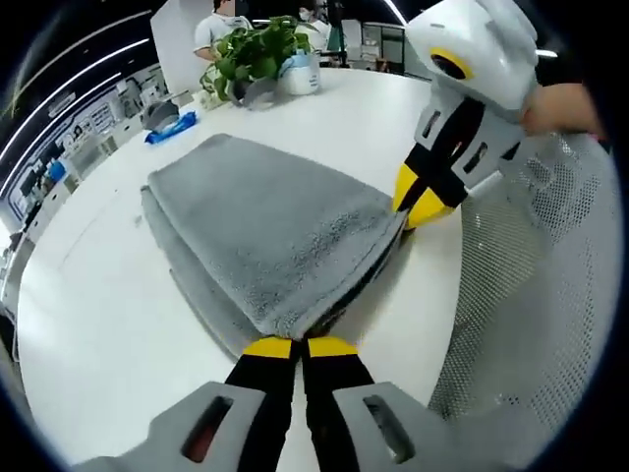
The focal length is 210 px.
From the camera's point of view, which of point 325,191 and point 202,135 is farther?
point 202,135

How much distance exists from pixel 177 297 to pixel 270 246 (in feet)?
0.323

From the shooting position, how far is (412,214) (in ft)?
0.516

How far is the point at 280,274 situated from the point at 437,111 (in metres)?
0.175

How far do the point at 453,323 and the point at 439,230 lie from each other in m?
0.095

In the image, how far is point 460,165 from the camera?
0.369 ft

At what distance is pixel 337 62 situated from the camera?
5.283ft

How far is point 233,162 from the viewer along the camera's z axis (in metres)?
0.249

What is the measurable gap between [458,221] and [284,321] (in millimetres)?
204

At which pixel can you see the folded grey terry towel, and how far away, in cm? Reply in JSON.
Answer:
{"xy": [265, 232], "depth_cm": 16.8}

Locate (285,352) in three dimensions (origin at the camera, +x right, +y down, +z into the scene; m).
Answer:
(-0.010, 0.050, 0.083)

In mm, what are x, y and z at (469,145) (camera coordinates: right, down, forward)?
(112, -65, 101)

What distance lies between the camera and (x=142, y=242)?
0.655 ft

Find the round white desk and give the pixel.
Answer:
[87, 315]

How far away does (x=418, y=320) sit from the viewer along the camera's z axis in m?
0.131

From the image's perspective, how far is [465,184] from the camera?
0.111m

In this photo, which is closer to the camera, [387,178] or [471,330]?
[471,330]

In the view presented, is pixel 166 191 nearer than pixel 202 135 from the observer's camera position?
Yes

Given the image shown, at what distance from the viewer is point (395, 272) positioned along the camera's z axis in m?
0.157
